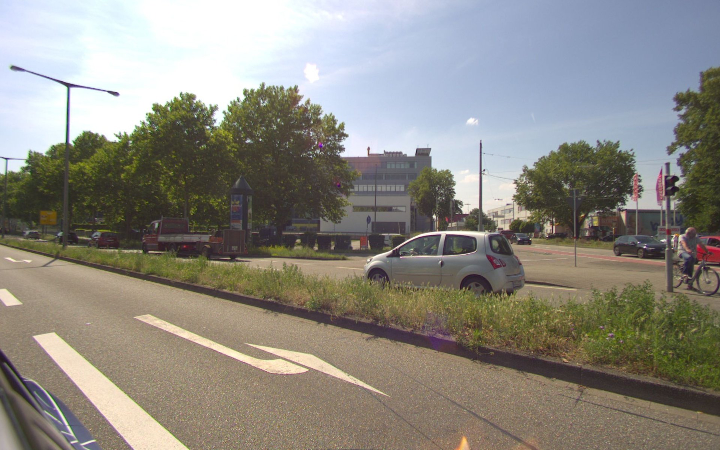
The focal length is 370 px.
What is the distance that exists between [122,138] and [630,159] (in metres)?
88.0

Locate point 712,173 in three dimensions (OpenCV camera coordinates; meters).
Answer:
(44.45, -6.01, 46.43)

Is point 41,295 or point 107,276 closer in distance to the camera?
point 41,295

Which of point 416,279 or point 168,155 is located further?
point 168,155

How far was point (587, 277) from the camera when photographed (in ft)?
43.9

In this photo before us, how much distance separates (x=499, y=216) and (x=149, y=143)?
32.8 metres

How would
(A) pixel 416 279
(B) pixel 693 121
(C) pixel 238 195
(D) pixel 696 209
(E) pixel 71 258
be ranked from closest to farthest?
(A) pixel 416 279
(E) pixel 71 258
(C) pixel 238 195
(B) pixel 693 121
(D) pixel 696 209

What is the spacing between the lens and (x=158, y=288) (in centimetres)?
940

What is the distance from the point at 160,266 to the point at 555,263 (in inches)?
423

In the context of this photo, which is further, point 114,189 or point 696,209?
point 696,209

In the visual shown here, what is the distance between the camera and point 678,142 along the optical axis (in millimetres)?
52237

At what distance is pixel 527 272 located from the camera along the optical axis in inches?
258

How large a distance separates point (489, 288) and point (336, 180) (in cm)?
3060

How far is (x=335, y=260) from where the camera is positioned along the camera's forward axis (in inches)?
887

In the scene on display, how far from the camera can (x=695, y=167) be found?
1883 inches

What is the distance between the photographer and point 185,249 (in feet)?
72.0

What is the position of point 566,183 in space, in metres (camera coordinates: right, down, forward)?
(43.38, -8.04, 76.73)

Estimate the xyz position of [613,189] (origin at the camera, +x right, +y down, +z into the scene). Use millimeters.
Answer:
(53624, -6864, 77336)

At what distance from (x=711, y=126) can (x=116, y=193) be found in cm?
6711

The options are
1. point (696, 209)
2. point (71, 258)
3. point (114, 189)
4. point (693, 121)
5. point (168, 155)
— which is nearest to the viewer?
point (71, 258)

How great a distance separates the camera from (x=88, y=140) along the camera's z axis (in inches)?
2023

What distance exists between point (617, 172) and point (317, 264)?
79694 millimetres

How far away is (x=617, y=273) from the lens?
592 inches
